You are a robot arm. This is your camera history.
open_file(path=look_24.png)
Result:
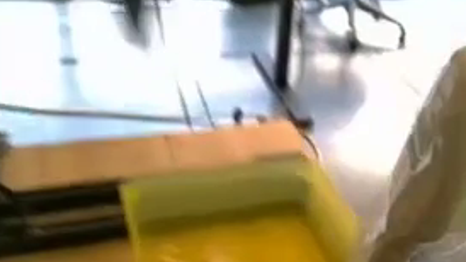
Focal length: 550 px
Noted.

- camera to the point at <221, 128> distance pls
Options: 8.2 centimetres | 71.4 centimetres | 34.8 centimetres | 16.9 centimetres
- 71.4 centimetres
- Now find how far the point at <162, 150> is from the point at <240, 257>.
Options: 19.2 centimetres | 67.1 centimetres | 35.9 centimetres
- 19.2 centimetres
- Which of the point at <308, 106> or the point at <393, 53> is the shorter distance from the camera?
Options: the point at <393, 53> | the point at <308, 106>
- the point at <308, 106>
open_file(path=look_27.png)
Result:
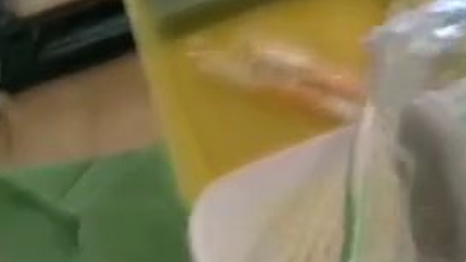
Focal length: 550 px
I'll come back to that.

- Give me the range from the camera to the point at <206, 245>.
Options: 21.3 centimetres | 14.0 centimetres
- 21.3 centimetres
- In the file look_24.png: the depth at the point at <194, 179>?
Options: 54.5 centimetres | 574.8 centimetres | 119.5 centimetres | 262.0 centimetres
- 54.5 centimetres
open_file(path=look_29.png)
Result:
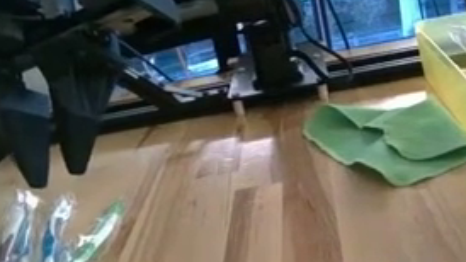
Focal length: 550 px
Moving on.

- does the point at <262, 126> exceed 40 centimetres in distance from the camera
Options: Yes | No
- Yes
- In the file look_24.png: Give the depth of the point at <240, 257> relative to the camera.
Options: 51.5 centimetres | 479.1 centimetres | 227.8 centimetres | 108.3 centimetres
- 51.5 centimetres
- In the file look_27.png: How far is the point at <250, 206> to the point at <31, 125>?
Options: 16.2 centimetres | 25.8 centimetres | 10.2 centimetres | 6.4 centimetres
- 25.8 centimetres
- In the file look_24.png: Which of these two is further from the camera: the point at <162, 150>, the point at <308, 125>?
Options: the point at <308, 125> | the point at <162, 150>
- the point at <308, 125>
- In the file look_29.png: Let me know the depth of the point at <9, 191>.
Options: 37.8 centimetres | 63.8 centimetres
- 63.8 centimetres
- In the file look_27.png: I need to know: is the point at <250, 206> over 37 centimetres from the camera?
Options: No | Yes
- No
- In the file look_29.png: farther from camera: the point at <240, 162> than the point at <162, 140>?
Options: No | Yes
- No
